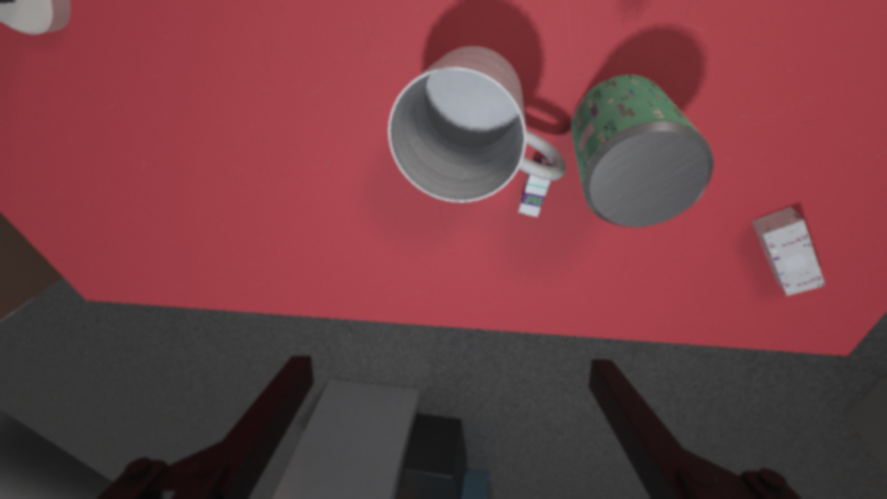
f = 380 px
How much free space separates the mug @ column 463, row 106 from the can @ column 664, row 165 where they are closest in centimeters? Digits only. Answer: 1
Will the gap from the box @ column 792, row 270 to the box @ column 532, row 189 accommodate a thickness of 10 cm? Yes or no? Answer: Yes.
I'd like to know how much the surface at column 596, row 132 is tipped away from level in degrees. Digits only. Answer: 90
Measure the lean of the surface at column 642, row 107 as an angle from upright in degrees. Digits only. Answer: 0
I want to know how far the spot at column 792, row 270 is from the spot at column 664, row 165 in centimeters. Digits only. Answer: 24
